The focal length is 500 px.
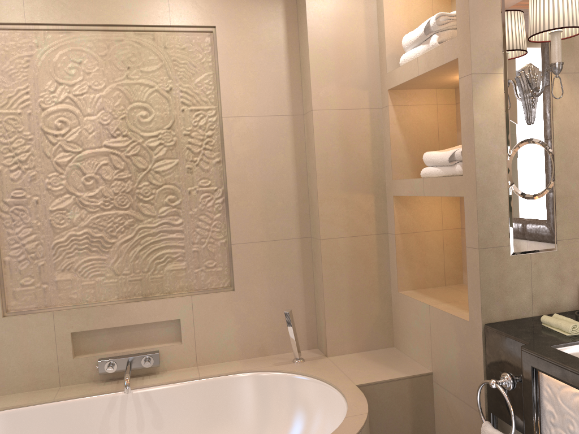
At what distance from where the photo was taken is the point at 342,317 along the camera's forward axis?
2.55 metres

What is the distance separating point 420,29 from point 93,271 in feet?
6.09

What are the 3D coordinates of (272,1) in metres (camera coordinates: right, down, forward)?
(-0.08, -1.09, 2.54)

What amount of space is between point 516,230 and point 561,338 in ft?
1.38

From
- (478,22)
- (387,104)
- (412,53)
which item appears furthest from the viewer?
(387,104)

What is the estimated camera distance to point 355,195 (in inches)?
99.8

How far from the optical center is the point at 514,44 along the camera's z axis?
1.85m

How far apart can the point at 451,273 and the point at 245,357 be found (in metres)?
1.15

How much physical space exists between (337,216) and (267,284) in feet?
1.66

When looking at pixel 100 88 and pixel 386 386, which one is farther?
pixel 100 88

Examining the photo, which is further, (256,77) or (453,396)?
(256,77)

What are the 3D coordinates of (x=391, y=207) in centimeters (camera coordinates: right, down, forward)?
(52, -5, 253)

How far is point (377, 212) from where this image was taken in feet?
8.43

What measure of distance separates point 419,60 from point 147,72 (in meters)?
1.28

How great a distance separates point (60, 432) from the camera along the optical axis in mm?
2190

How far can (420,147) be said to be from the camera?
2530mm

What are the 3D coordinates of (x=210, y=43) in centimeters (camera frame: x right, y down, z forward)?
(-39, -86, 249)

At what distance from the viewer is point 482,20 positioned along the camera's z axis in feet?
5.95

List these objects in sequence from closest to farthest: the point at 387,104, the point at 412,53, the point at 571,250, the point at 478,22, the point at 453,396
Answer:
1. the point at 478,22
2. the point at 571,250
3. the point at 453,396
4. the point at 412,53
5. the point at 387,104

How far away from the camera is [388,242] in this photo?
2592 mm

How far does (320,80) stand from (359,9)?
16.3 inches

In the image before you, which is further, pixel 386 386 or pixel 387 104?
pixel 387 104

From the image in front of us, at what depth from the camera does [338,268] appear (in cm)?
253
